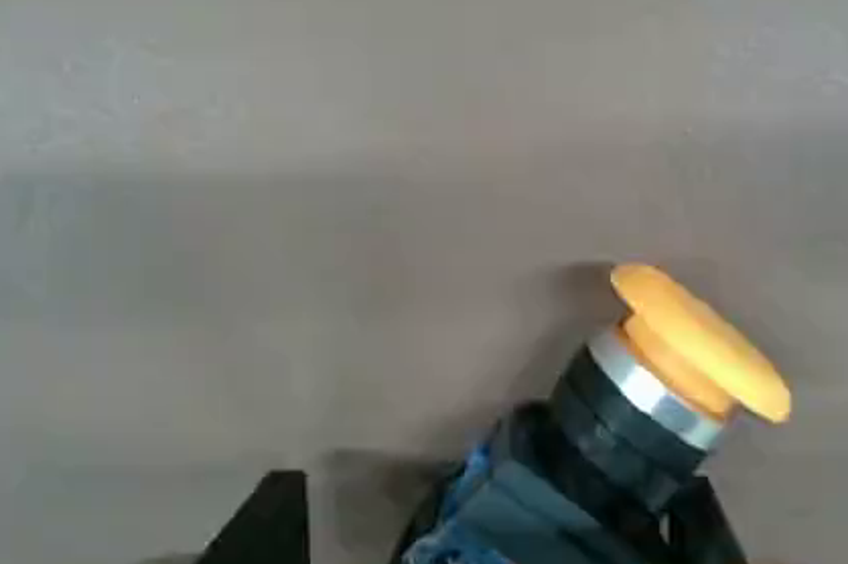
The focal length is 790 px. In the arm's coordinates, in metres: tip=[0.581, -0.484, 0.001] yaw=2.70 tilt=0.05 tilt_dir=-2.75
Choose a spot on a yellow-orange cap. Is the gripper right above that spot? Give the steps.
Yellow-orange cap: at (676, 333)
Going straight down, the gripper lands at: (491, 499)
Gap right in the picture: about 0.030 m
Gap up in the picture: about 0.041 m
Picture right, in the arm's axes = (cos(yaw), sin(yaw)) = (cos(2.70), sin(2.70)) = (-0.904, 0.427)
Picture up, in the arm's axes = (-sin(yaw), cos(yaw)) = (-0.427, -0.904)
Move = gap right * picture right + gap up * picture up = 0.030 * (-0.904, 0.427) + 0.041 * (-0.427, -0.904) = (-0.045, -0.024) m
New position = tip + move = (0.581, -0.484) + (-0.045, -0.024) = (0.536, -0.508) m
Distance to move = sqrt((-0.045)^2 + (-0.024)^2) = 0.051 m
Lined up (within 0.02 m)? 0.051 >= 0.02, so no
